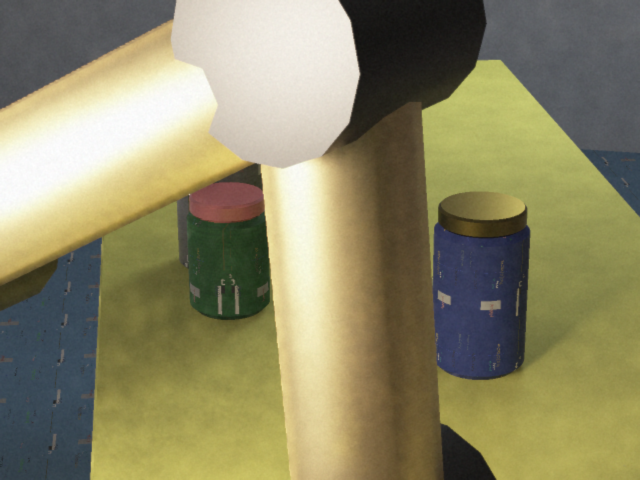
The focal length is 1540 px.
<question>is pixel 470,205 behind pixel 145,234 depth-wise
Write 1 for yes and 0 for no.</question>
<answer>0</answer>
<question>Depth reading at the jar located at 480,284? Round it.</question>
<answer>118 cm.</answer>
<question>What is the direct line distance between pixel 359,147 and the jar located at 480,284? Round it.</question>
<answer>49 cm.</answer>
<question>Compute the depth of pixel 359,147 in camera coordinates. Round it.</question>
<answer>70 cm.</answer>
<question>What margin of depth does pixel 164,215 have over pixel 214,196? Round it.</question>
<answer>26 cm.</answer>
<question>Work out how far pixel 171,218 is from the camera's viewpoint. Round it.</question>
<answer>155 cm.</answer>
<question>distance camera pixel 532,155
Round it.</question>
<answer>174 cm.</answer>
